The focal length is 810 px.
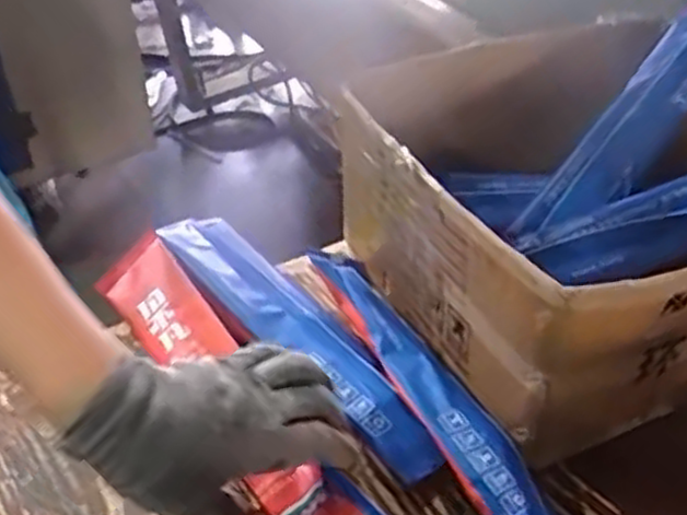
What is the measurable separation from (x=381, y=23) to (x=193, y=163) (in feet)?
2.613

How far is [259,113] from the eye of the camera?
2.196m

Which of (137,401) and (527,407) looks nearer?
(137,401)

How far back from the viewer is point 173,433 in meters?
0.405

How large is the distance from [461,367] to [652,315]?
13.4 centimetres

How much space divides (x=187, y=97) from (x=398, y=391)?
1.737 m

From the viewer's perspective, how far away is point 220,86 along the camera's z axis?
2.273m

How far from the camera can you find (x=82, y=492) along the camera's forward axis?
0.476 metres

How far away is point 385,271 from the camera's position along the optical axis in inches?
23.45

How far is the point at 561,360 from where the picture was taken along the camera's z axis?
16.63 inches

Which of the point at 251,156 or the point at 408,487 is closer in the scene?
the point at 408,487

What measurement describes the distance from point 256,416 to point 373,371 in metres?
0.114

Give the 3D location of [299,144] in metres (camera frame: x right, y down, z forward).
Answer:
(-0.107, -0.279, 2.062)

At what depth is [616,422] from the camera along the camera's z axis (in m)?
0.479

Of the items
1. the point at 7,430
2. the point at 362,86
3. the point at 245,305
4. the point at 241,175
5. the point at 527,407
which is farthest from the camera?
the point at 241,175

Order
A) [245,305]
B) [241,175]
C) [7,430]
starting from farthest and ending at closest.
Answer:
1. [241,175]
2. [245,305]
3. [7,430]

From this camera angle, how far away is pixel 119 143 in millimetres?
1592

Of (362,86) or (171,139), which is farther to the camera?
(171,139)

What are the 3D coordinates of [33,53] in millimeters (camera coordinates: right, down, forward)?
(-538, -355, 1508)

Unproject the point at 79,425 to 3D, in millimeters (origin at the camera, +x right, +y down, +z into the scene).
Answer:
(-123, 79, 391)

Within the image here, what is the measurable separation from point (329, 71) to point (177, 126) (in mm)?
703

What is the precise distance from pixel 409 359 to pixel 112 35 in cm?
130.2

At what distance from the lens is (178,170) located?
2040 mm
